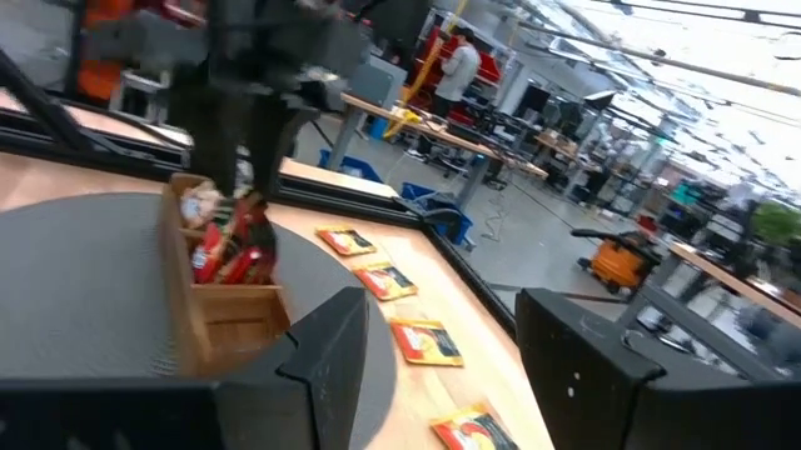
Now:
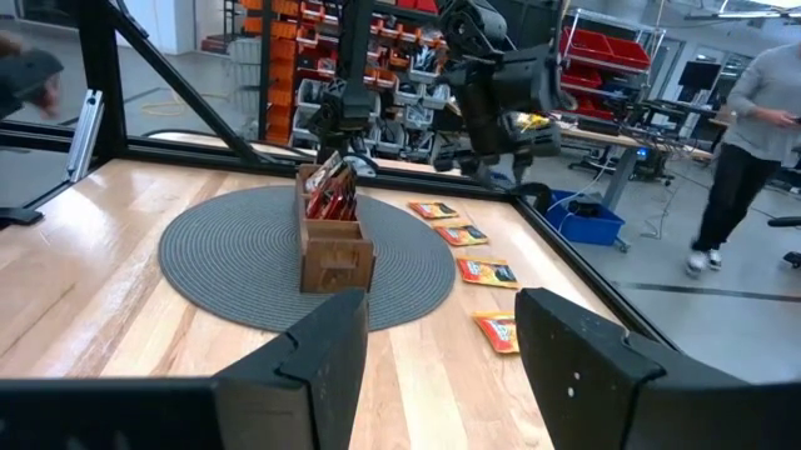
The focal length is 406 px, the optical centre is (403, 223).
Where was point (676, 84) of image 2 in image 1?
[515, 101]
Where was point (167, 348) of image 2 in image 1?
out of view
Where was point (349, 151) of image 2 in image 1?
[241, 154]
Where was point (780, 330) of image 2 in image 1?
hidden
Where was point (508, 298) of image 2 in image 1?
[459, 383]
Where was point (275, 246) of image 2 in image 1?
[133, 324]
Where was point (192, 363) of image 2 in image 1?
out of view
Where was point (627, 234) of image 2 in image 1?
[472, 234]
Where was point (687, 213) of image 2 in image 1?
[515, 217]
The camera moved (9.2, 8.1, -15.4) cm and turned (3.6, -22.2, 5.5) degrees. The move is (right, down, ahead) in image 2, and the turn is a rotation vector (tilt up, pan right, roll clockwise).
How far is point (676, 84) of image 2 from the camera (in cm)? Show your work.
Same point in image 1: (515, 101)
Lens distortion: small
Corrected for the turn = (515, 101) rotated by (-3.6, 22.2, -5.5) degrees = (696, 86)
Shift in x = 696 − 676 = 20 px
Pixels from centre = 696 − 403 = 293 px
Depth = (focal length × move right − pixels from centre × move ahead) ÷ shift = (406 × 9.2 − 293 × (-15.4)) ÷ 20 = (3735.2 − (-4512.2)) ÷ 20 = 8247.4 ÷ 20 = 412.4 cm
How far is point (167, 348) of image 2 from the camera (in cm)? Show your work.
Same point in image 1: out of view, so can't triangulate
Depth ≈ 33.6 cm
